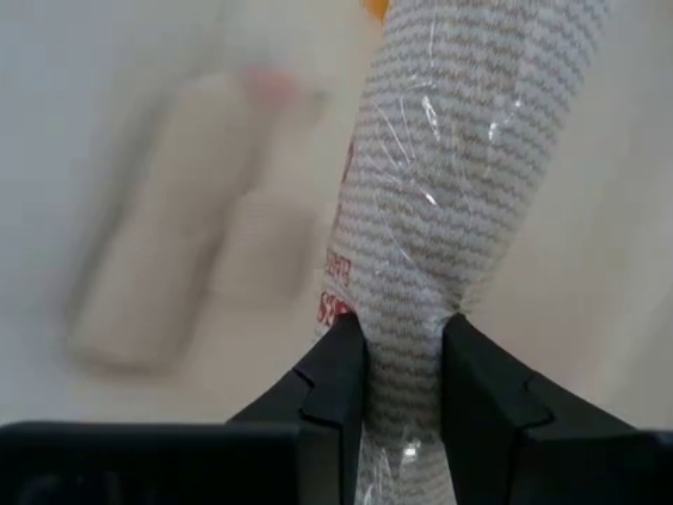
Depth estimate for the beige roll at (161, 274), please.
23.7cm
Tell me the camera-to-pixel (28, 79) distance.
20.1cm
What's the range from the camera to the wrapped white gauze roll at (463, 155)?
9.4cm
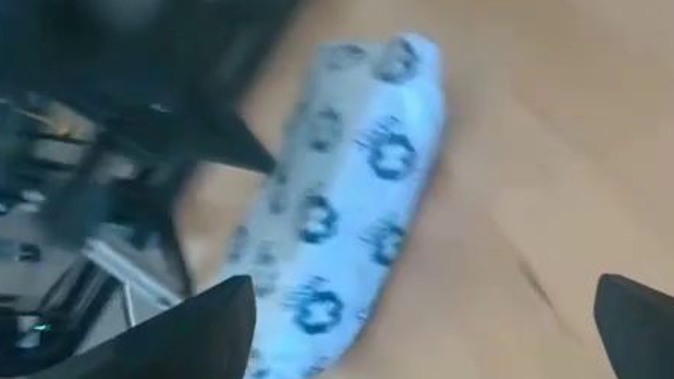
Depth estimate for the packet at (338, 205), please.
24.2cm
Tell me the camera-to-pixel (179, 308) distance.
8.5cm
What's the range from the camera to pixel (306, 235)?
24.1cm
